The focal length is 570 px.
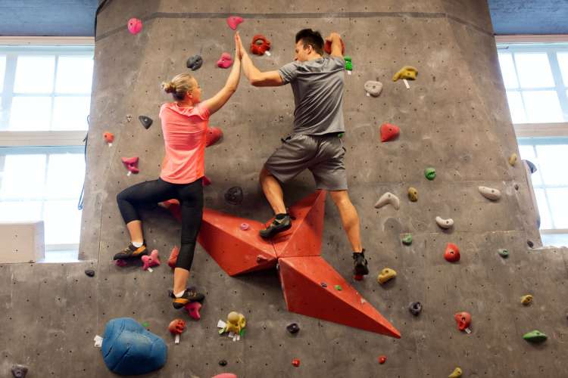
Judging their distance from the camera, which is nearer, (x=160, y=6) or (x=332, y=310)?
(x=332, y=310)

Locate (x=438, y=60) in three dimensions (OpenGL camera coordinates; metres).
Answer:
(1.03, 0.87, -3.83)

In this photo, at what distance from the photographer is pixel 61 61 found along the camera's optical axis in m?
4.52

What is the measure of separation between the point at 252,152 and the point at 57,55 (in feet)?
6.77

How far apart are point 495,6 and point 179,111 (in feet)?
9.48

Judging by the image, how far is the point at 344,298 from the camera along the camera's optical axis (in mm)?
3186

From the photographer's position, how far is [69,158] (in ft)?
13.9

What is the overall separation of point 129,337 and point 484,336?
6.44ft

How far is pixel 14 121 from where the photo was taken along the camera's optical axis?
4309 millimetres

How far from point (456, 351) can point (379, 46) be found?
200cm

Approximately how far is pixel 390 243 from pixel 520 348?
935 mm

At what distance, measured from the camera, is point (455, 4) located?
4059 millimetres

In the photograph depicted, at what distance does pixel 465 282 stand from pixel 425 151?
0.85 meters

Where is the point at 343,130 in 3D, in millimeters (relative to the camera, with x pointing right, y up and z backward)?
(338, 334, -3250)

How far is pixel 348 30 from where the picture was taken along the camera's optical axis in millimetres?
3854

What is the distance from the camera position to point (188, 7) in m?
3.82

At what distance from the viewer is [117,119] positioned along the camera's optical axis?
3572 millimetres

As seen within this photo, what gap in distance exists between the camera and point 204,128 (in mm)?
3219

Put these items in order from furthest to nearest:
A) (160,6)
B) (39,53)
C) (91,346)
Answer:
(39,53) > (160,6) > (91,346)

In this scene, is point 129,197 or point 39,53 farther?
point 39,53

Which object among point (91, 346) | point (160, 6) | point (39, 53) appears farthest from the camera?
point (39, 53)

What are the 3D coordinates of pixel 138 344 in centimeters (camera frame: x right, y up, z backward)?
(-75, -81, -297)
